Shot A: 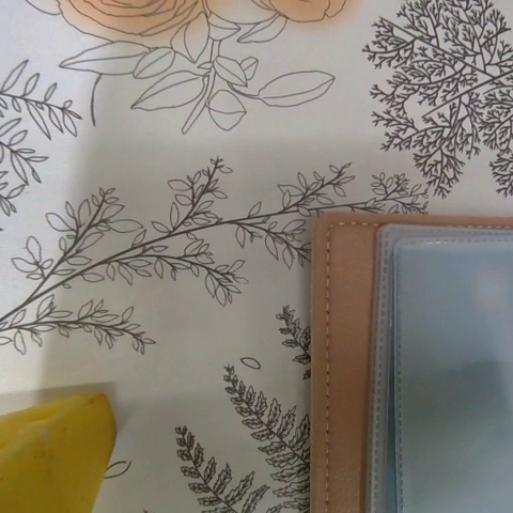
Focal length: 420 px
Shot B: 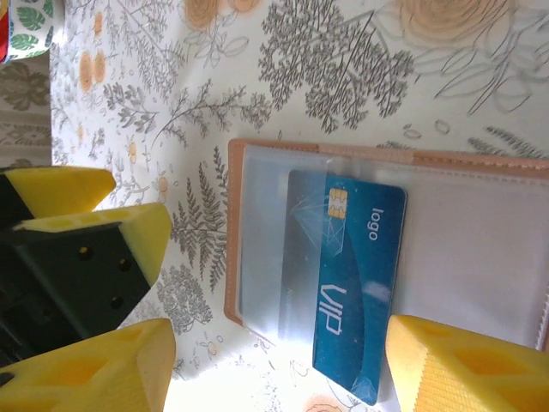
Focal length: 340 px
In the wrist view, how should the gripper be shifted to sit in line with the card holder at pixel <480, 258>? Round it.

7 cm right and 1 cm up

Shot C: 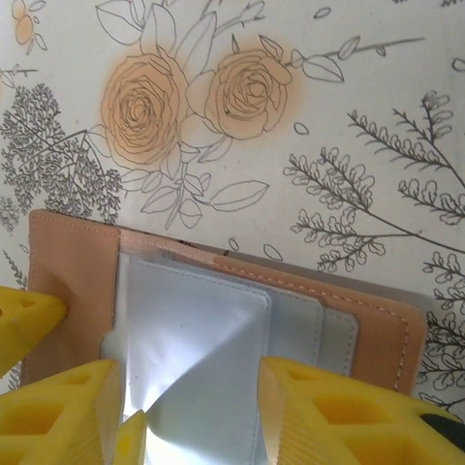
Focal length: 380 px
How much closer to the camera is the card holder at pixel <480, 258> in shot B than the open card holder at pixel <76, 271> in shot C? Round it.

6 cm

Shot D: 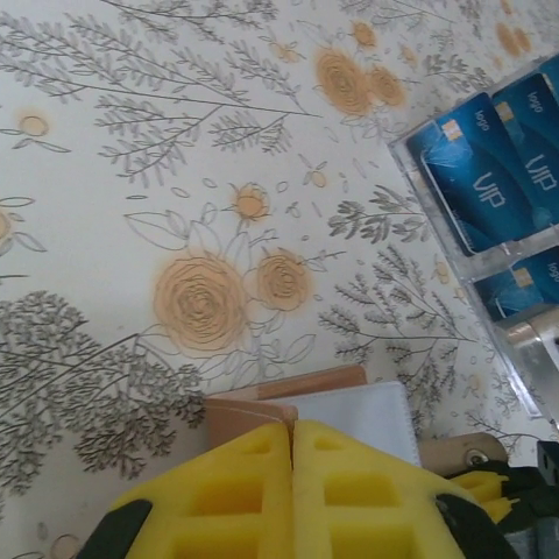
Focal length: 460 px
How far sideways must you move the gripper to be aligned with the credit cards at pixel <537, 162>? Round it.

15 cm right

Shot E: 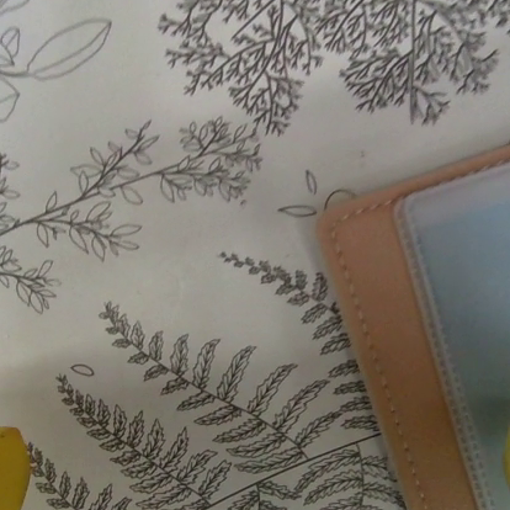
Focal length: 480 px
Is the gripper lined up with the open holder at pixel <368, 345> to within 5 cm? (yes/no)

yes

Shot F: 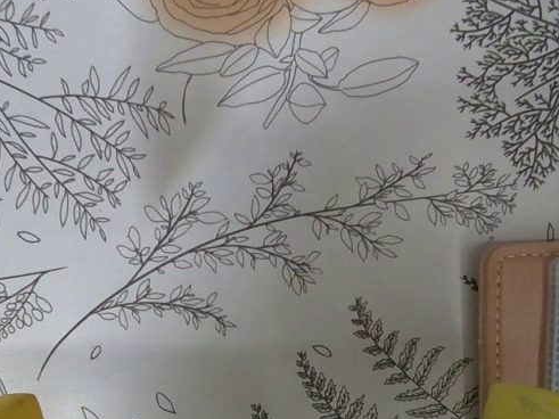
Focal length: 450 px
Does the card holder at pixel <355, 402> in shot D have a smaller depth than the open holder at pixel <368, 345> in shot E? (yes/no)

no

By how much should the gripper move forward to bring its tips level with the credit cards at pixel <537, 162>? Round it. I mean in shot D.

20 cm

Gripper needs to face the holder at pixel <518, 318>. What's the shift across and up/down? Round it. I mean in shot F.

7 cm right and 1 cm up

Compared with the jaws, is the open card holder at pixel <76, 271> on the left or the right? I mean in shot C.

left

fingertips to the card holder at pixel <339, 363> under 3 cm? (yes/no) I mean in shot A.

yes

